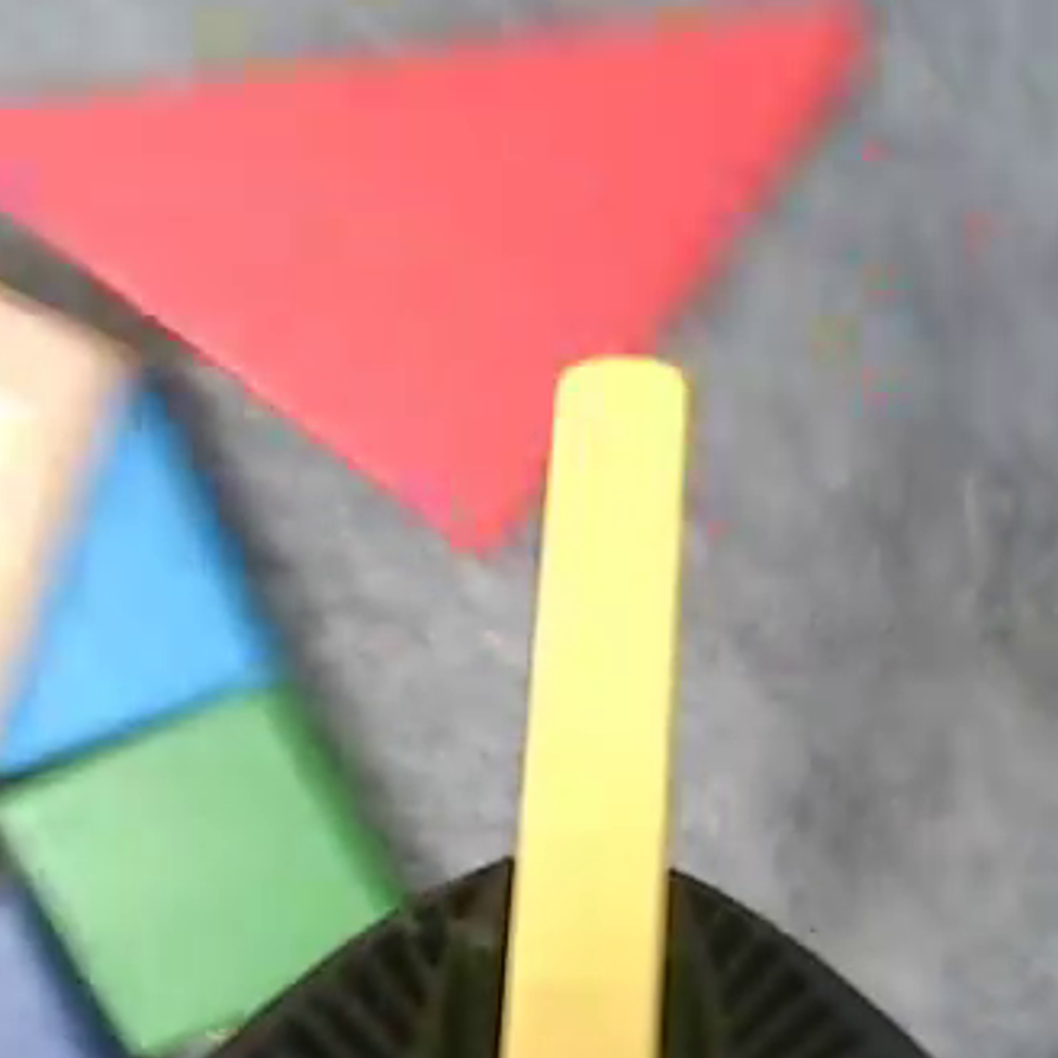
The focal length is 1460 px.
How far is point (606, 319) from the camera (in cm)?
15.4
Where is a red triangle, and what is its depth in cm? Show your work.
Pixel: (393, 239)
Edges: (387, 57), (450, 538)
Apparent size = √((450 - 387)² + (538 - 57)²) = 485 px
True size ≈ 4.9 cm
Depth = focal length · true size / apparent size = 1460 · 4.9 / 485 = 14.8 cm
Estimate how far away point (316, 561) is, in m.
0.17
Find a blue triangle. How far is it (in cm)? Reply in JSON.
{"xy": [152, 625], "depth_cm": 16.0}
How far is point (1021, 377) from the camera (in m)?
0.16
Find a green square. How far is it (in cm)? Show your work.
Pixel: (200, 860)
Edges: (61, 936), (346, 787)
Apparent size = √((346 - 61)² + (936 - 787)²) = 322 px
True size ≈ 3.7 cm
Depth = focal length · true size / apparent size = 1460 · 3.7 / 322 = 16.8 cm
